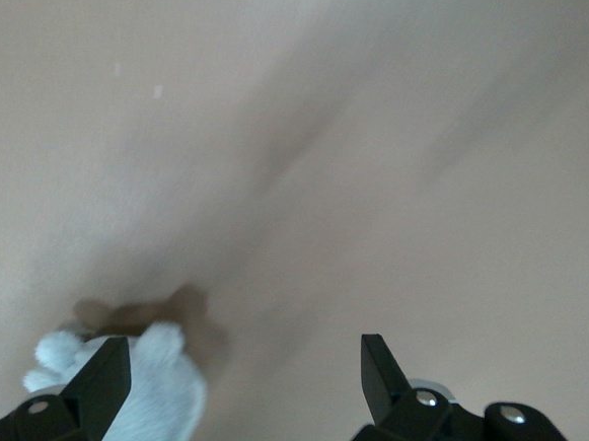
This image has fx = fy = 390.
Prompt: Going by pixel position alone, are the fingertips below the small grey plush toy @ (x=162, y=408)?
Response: no

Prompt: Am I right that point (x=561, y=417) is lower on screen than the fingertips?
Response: yes

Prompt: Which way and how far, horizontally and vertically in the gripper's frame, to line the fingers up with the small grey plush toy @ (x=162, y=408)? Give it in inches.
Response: 2.2 in left, then 3.1 in down

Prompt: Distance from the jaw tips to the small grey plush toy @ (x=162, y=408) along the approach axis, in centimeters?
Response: 6.9 cm

